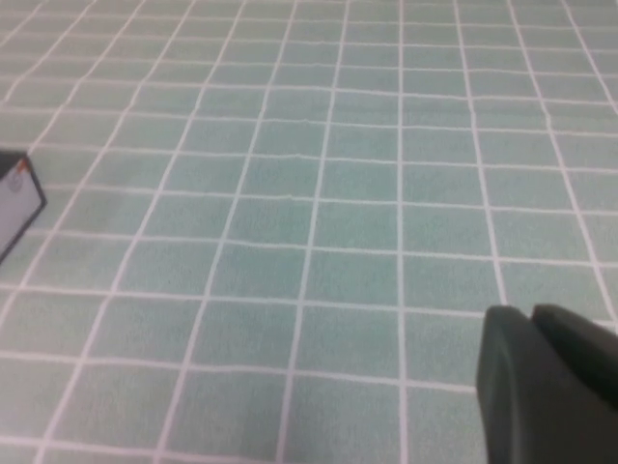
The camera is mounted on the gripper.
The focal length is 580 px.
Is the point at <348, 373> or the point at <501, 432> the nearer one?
the point at <501, 432>
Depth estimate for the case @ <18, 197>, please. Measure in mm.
335 mm
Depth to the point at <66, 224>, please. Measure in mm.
345 mm
